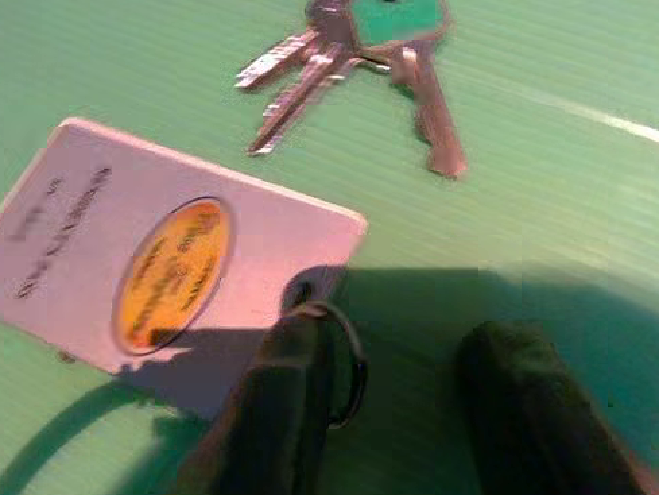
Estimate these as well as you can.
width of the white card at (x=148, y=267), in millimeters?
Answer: Somewhere near 50 mm.
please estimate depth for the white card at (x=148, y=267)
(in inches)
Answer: Looks like 4.7 in.
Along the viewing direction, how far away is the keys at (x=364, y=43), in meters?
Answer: Estimated at 0.119 m.
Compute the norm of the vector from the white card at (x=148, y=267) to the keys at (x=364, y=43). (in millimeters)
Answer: I get 67 mm.
